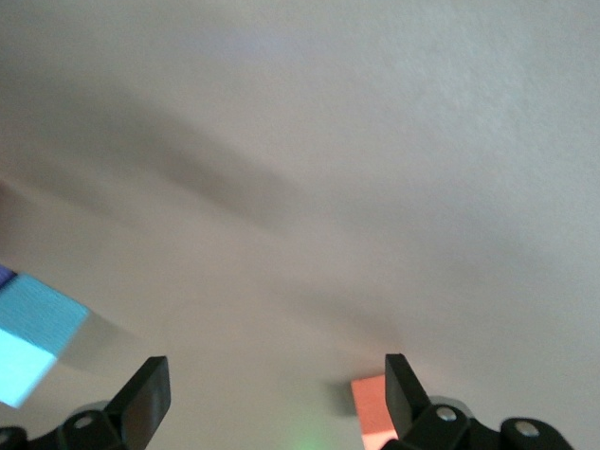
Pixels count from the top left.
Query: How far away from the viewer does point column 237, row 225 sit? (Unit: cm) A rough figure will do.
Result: 28
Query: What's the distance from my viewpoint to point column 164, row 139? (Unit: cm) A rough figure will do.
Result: 25
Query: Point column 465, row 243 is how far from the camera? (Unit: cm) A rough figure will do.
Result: 30
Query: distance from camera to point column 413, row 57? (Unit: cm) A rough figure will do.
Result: 23
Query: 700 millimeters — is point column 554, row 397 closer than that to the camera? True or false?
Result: true
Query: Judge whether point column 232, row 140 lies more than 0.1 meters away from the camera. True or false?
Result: true
